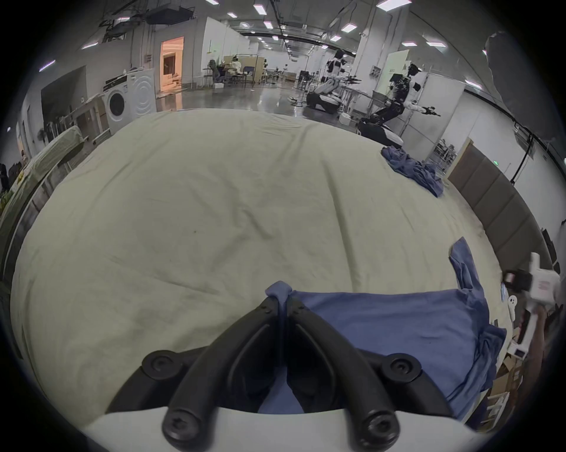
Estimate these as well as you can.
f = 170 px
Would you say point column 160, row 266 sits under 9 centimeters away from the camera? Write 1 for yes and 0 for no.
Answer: 0
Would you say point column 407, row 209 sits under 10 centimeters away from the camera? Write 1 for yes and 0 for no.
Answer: 0
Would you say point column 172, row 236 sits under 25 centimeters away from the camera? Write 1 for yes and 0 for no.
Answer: 1
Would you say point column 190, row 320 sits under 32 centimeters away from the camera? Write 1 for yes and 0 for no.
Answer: 1
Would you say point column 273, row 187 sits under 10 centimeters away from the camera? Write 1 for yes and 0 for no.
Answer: 0
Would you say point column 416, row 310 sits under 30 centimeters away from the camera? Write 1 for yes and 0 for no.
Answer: 1
